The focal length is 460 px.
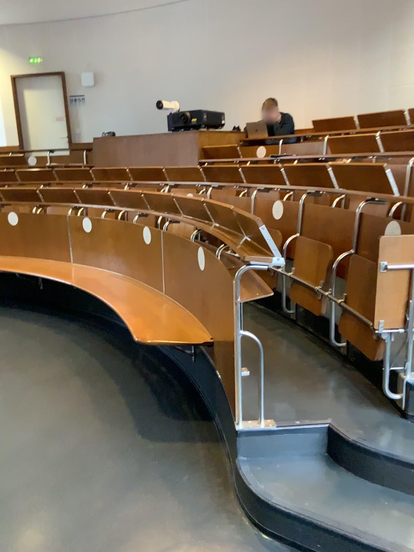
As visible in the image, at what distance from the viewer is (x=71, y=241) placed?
4645 mm

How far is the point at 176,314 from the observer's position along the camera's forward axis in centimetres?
300

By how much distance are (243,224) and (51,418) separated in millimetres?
1605

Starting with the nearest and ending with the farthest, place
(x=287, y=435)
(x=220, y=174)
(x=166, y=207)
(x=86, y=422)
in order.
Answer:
1. (x=287, y=435)
2. (x=86, y=422)
3. (x=166, y=207)
4. (x=220, y=174)

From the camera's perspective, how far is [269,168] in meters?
3.72

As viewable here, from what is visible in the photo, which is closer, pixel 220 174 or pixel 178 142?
pixel 220 174

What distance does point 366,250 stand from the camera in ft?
8.31

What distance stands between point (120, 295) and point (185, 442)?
4.33 ft

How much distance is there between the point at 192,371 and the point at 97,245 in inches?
76.0

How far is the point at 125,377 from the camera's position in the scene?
126 inches

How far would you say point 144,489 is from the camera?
2.12 metres

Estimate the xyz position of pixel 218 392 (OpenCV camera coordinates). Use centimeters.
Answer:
(7, 72, 270)

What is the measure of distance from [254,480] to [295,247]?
5.06 feet

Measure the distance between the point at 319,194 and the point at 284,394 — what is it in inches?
54.8

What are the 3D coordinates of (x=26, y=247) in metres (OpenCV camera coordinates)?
(-1.87, -0.23, 4.75)

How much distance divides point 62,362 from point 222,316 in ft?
5.39

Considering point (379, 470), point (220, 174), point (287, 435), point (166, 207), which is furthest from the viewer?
point (220, 174)

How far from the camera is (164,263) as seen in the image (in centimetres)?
344

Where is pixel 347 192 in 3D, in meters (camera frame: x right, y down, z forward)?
(0.88, -0.49, 2.87)

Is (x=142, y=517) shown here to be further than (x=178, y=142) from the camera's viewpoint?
No

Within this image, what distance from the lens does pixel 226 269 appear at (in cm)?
223

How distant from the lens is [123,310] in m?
3.10
